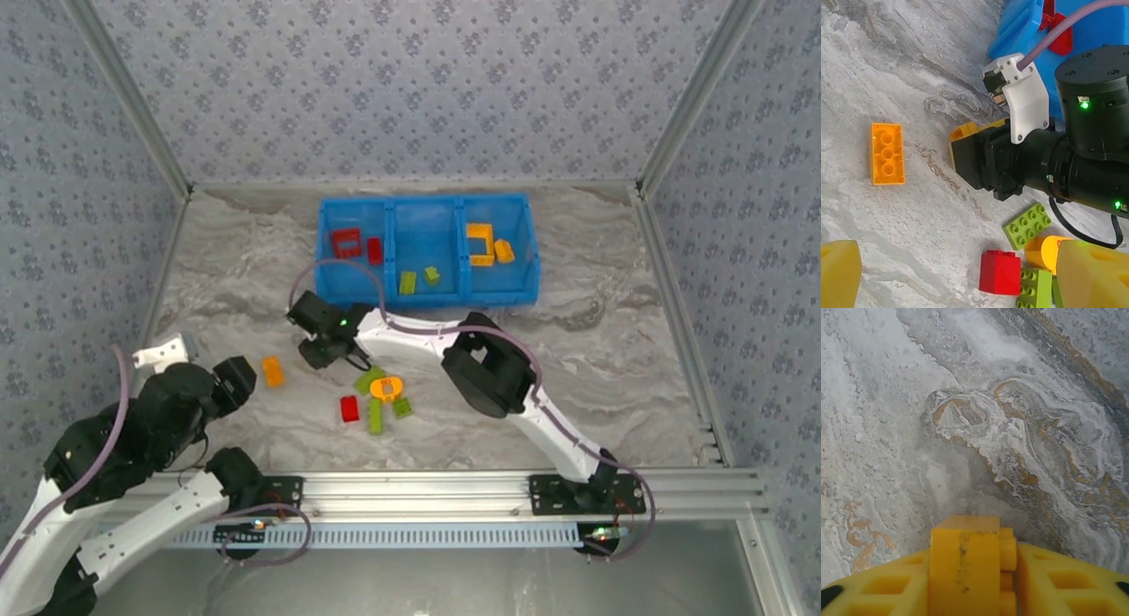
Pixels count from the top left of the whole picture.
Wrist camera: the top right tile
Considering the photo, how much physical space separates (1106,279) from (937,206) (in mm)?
288

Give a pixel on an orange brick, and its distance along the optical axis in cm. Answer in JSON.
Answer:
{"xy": [887, 154], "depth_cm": 31.4}

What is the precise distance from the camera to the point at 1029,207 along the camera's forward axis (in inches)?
15.99

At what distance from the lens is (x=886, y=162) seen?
0.310 m

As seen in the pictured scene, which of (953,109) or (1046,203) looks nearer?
(953,109)

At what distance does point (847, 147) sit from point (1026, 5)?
0.855 ft

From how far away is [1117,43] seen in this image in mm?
423

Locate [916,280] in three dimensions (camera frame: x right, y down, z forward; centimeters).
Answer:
(-5.9, 12.8, 31.6)

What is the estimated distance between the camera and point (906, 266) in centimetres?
31.5

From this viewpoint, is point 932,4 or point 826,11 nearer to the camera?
point 826,11

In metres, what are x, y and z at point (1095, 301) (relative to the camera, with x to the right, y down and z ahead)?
(0.027, 0.033, 0.072)

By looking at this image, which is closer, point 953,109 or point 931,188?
point 931,188

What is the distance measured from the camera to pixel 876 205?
0.315 metres

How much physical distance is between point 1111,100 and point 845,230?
10.02 inches

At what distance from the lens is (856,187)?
30.9 centimetres

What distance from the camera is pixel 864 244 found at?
0.300 meters

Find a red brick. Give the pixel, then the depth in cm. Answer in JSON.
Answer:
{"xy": [1000, 273], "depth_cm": 32.9}

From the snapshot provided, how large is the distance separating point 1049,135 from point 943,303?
0.201 m

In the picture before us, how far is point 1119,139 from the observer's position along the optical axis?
0.672 feet
